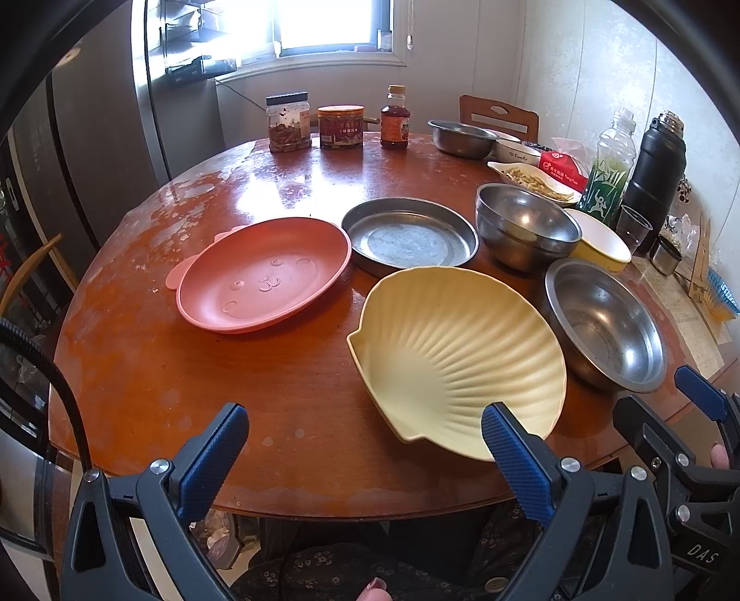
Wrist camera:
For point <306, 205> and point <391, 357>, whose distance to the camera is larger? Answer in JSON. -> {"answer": "point <306, 205>"}
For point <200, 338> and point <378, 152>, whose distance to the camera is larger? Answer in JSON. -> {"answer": "point <378, 152>"}
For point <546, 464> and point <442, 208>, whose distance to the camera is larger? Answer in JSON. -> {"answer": "point <442, 208>"}
